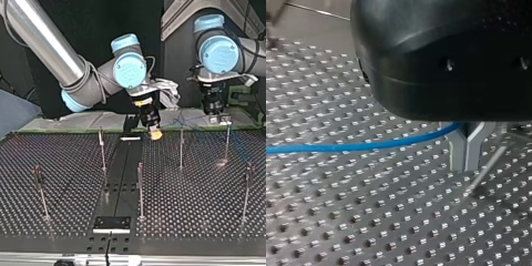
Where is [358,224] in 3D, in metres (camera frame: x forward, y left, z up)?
(0.333, 0.039, -0.089)

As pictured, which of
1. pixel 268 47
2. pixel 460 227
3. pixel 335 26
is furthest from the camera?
pixel 335 26

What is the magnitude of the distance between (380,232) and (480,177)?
114 millimetres

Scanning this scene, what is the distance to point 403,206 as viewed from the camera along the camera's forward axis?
34.8 cm

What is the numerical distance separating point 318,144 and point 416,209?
0.406 ft

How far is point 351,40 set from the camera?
0.476 m

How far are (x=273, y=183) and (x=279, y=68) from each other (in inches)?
6.15

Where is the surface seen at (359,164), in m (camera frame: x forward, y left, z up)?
(0.368, 0.042, -0.034)

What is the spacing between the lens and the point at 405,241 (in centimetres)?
32.8

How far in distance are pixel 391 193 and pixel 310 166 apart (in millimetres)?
87

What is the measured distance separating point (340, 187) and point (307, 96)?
0.408 feet

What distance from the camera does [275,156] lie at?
0.354 metres

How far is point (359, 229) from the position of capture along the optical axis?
0.329 m

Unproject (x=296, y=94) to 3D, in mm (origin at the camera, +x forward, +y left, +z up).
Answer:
(410, 118, 44)

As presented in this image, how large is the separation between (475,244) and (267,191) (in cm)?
21.0

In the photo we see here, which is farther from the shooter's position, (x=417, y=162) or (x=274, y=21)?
(x=274, y=21)

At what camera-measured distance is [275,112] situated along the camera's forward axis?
0.390 metres

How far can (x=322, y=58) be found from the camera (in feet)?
1.476

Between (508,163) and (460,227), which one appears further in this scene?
(508,163)

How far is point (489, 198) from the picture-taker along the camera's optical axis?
1.195 ft

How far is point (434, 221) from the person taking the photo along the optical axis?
342 mm

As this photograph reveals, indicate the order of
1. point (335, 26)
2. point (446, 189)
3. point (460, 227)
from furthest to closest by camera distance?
point (335, 26), point (446, 189), point (460, 227)

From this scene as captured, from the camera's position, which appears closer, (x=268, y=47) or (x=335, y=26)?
(x=268, y=47)
